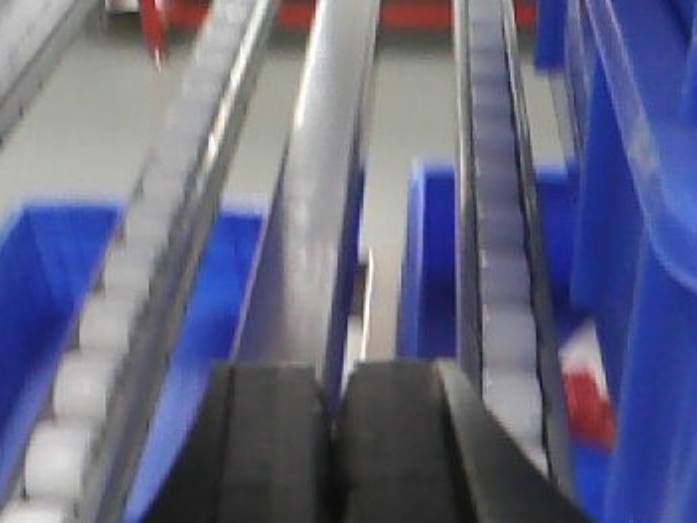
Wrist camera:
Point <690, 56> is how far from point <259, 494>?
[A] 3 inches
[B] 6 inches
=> B
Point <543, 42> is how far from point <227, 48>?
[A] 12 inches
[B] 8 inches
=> B
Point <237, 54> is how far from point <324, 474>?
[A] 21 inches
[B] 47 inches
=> A
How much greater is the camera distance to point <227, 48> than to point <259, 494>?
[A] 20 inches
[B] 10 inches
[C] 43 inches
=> A
